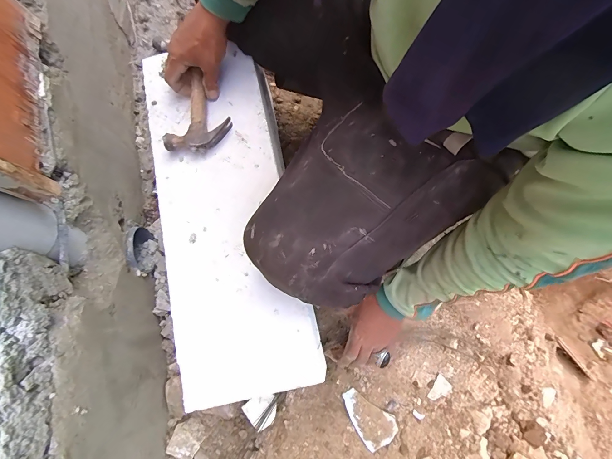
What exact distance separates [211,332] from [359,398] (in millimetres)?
325

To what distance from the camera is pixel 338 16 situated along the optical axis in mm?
447

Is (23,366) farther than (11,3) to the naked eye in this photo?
No

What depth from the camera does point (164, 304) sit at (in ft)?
2.075

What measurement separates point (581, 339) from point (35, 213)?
1.306 meters

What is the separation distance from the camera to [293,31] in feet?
1.576

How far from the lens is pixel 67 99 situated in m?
0.514

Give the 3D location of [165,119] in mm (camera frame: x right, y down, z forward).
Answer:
(-240, -187, 538)

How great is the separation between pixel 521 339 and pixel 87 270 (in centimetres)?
86.0

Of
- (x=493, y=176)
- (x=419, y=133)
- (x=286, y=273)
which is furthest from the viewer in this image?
(x=493, y=176)

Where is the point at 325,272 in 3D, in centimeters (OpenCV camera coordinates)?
(2.1, 4.7, 33.8)

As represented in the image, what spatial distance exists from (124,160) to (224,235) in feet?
1.149

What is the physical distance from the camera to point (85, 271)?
20.42 inches

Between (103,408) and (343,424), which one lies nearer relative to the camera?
(103,408)

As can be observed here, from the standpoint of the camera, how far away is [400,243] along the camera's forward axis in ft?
1.182

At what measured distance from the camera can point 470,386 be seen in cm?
63.0

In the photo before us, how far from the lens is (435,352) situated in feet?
2.072

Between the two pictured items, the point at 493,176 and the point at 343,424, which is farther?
the point at 343,424

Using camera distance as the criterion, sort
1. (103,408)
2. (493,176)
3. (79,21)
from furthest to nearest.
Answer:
1. (79,21)
2. (103,408)
3. (493,176)

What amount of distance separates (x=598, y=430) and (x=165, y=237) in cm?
95.9

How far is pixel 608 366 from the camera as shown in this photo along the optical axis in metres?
0.826

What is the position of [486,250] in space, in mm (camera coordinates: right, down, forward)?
(205, 24, 357)

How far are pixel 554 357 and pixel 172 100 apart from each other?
104.3 centimetres
